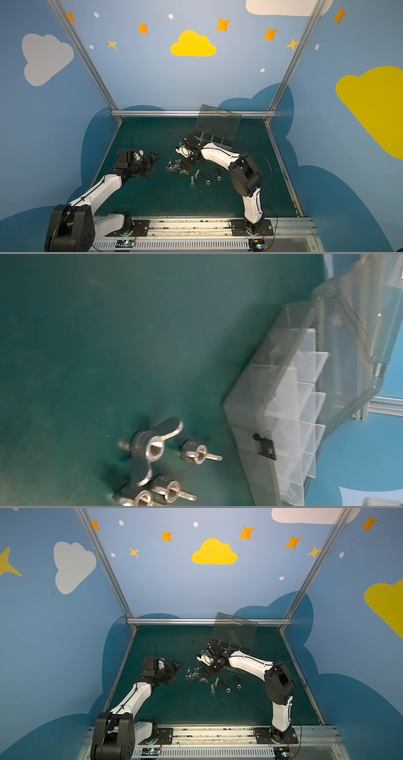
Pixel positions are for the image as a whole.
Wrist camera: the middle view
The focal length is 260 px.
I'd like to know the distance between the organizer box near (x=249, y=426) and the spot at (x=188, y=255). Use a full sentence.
distance from the organizer box near (x=249, y=426) to the spot at (x=188, y=255) is roughly 15.3cm
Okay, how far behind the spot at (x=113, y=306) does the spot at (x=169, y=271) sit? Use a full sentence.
Subtracting the depth of the spot at (x=113, y=306) from that of the spot at (x=169, y=271) gives 3.5cm.
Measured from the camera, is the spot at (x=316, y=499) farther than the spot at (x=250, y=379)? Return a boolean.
True
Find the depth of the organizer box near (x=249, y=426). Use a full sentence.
The camera sees the organizer box near (x=249, y=426) at a depth of 26.6cm.
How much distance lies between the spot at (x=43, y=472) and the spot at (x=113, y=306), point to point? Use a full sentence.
The spot at (x=43, y=472) and the spot at (x=113, y=306) are 9.5cm apart.
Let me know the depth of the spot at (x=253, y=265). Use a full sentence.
The spot at (x=253, y=265) has a depth from the camera of 29.0cm.
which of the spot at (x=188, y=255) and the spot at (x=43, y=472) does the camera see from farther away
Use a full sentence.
Given the spot at (x=188, y=255) and the spot at (x=43, y=472), the farther one from the lens is the spot at (x=188, y=255).
